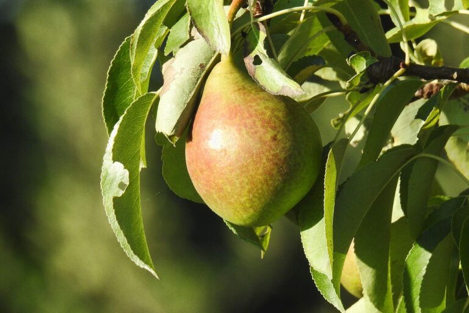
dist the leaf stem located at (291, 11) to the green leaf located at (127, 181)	4.7 in.
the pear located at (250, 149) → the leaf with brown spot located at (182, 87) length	2.0 in.
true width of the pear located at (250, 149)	2.6 in.
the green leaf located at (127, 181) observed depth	20.2 in.
